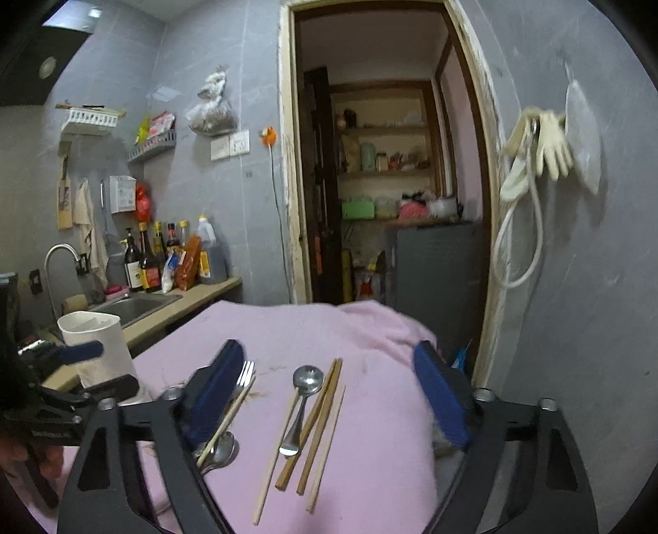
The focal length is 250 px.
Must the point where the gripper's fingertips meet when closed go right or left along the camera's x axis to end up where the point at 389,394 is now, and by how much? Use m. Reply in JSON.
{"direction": "right", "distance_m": 0.076}

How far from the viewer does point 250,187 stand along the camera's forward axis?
0.834 metres

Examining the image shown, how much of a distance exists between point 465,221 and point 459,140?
726mm

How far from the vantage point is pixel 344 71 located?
5.360ft

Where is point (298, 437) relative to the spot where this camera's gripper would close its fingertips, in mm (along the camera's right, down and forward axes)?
(-30, 132, 91)

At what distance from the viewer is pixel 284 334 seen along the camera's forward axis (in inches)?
17.83

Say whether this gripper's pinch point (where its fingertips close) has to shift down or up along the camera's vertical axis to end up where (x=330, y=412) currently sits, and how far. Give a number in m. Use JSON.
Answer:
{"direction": "down", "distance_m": 0.124}

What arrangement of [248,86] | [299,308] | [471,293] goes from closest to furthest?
[299,308]
[248,86]
[471,293]

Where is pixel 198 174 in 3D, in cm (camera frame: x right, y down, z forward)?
(-50.9, -39.8, 86.0)

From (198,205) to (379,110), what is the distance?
1768mm

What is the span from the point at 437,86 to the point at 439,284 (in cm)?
163.9

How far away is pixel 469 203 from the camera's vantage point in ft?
4.574

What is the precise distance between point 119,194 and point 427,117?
212.1 centimetres

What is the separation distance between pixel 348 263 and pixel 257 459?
1.746 m

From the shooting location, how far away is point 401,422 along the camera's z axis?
0.753 feet

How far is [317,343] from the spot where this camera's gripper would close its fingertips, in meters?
0.299

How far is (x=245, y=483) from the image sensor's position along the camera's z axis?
0.165 m

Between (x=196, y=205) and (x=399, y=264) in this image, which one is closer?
(x=196, y=205)

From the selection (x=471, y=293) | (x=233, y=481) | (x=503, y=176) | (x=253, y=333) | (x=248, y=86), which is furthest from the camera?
(x=471, y=293)

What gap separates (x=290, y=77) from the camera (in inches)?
27.92

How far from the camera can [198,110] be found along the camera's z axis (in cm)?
70.5

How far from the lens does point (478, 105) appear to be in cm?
63.2

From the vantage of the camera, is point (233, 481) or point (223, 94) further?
point (223, 94)

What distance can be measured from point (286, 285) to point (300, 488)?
2.515ft

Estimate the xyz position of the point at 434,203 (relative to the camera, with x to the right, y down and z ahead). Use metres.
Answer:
(0.636, -0.416, 1.361)

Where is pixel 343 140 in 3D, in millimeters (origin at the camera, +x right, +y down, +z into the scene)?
(145, -1131, 1929)

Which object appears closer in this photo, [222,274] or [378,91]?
[222,274]
